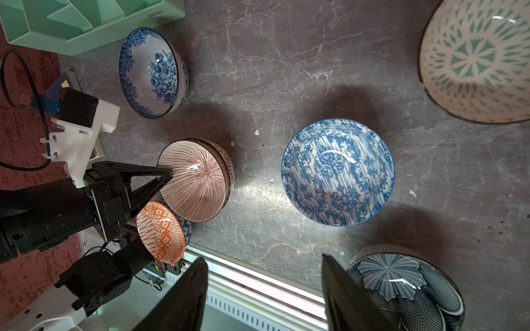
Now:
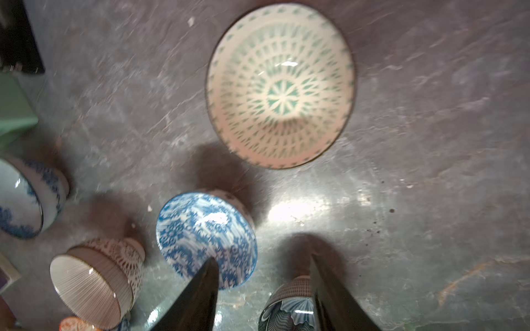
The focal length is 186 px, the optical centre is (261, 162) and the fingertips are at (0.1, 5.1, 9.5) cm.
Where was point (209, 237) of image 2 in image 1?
[313, 177]
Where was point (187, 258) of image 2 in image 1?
[294, 185]
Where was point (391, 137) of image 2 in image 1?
out of view
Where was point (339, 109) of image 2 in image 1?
out of view
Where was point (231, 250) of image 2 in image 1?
[332, 195]
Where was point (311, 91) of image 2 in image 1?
[514, 59]
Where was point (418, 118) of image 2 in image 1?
out of view
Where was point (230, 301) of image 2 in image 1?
[296, 246]
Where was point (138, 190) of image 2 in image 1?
[254, 111]
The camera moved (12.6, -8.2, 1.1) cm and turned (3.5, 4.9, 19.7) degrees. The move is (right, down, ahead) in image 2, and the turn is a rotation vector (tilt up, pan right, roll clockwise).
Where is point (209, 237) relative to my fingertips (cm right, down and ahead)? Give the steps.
Same point in image 1: (313, 177)
Lens distortion: small
Without the rotation = (313, 177) rotated by (-3.5, -4.9, -19.7) degrees = (301, 172)
Parallax in x = 301 - 209 = 92 px
Pixels from centre = 301 - 261 = 40 px
Depth = (focal length × move right - pixels from centre × move ahead) / parallax = (186 × 12.6 - 40 × 1.1) / 92 = (2343.6 - 44) / 92 = 2299.6 / 92 = 25.0 cm
Right of the camera ≈ -7.0 cm
Down from the camera ≈ 9.5 cm
Offset = (right, down, depth) - fingertips = (-7.0, 9.5, 25.0) - (0.1, 5.1, 9.5) = (-7.1, 4.4, 15.5) cm
Between the fingers? no
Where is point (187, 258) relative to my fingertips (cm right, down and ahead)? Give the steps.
Same point in image 1: (294, 185)
Lens distortion: small
Without the rotation = (294, 185) rotated by (-3.5, -4.9, -19.7) degrees = (286, 186)
Parallax in x = 286 - 187 = 99 px
Pixels from centre = 286 - 261 = 25 px
Depth = (focal length × move right - pixels from centre × move ahead) / parallax = (186 × 12.6 - 25 × 1.1) / 99 = (2343.6 - 27.5) / 99 = 2316.1 / 99 = 23.4 cm
Right of the camera ≈ -9.3 cm
Down from the camera ≈ 11.3 cm
Offset = (right, down, depth) - fingertips = (-9.3, 11.3, 23.4) - (0.1, 5.1, 9.5) = (-9.4, 6.2, 13.9) cm
Between the fingers? no
